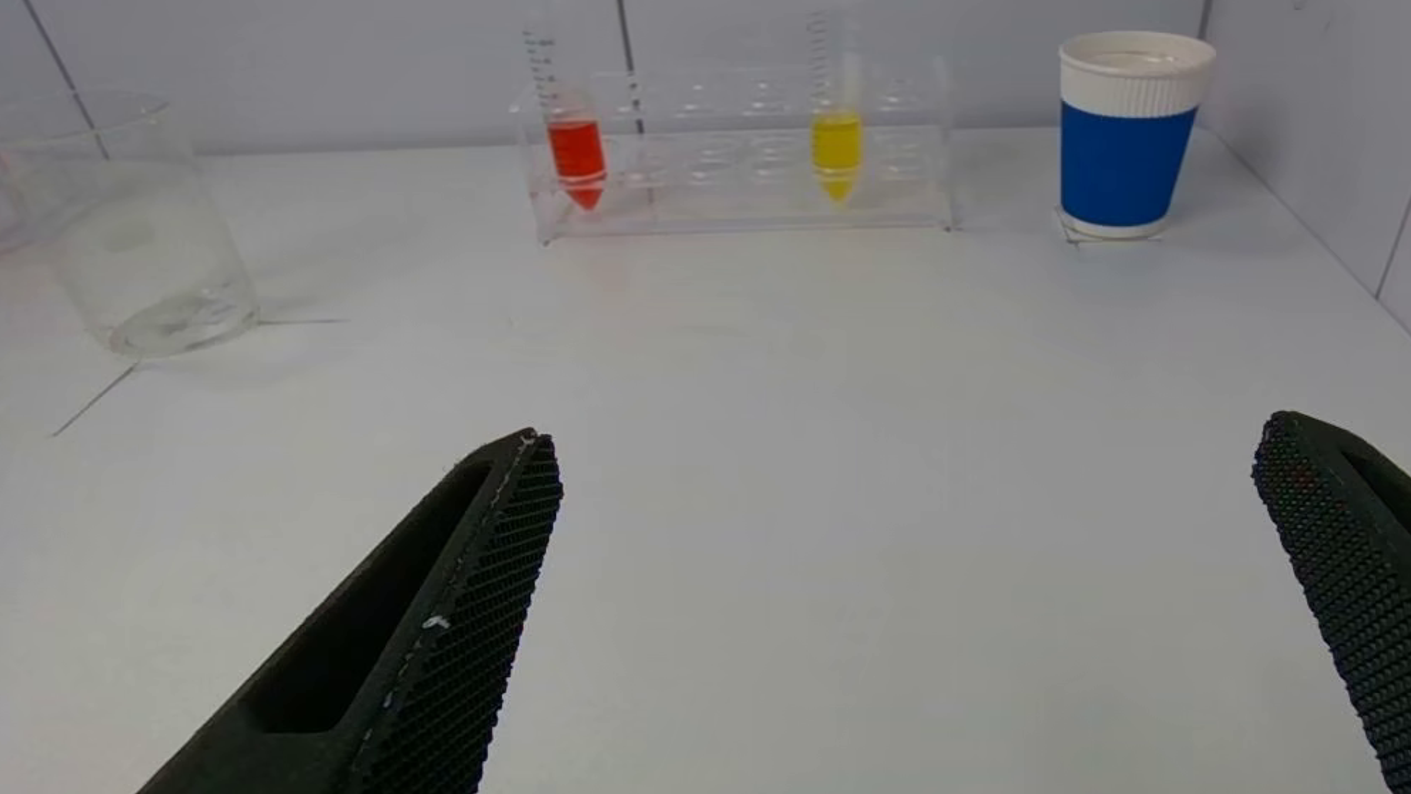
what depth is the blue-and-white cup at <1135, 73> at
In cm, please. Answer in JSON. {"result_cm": 44}
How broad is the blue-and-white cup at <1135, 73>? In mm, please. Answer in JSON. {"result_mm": 63}
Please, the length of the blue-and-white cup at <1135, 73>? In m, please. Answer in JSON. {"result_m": 0.11}
